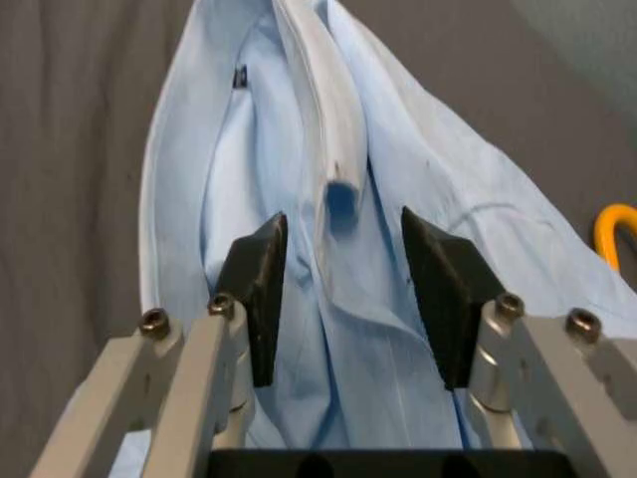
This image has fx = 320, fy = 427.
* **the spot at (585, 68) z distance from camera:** 35.9 centimeters
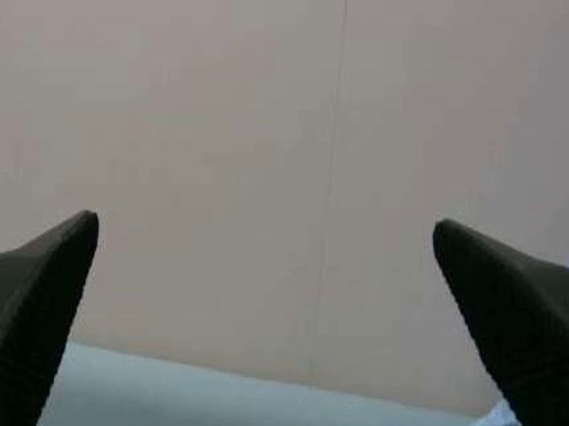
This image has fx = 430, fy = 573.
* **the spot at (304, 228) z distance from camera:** 79.8 centimeters
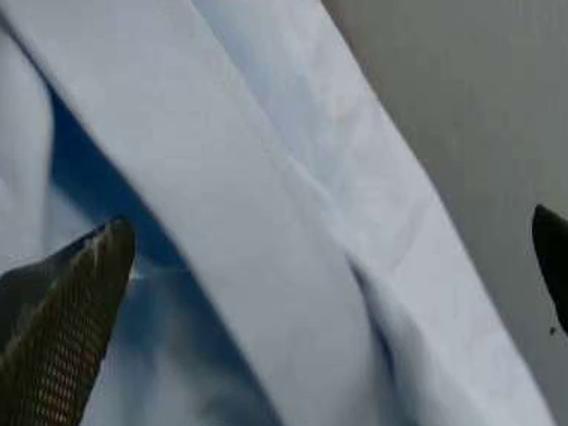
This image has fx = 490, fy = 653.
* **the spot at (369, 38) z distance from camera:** 53.0 centimeters
